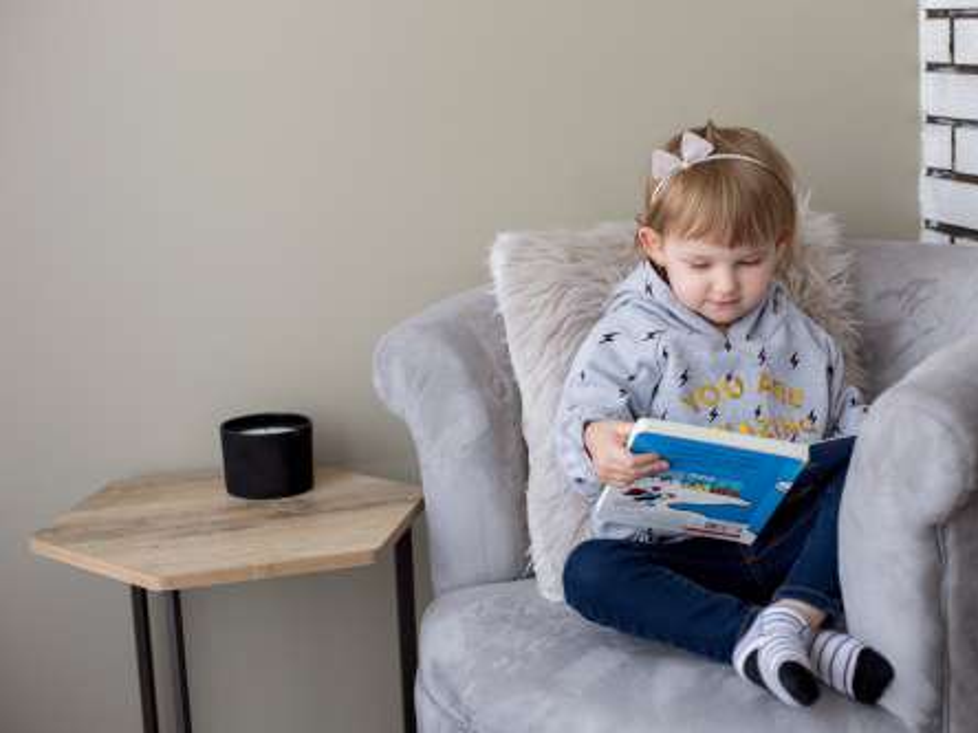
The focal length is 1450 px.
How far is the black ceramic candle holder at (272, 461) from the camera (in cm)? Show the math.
Opposite edges: (221, 455), (313, 455)
Real size ≈ 12.6 cm
Apparent size = 313 − 221 = 92 px
Distance = focal length × real size / apparent size = 1450 × 12.6 / 92 = 198.6 cm
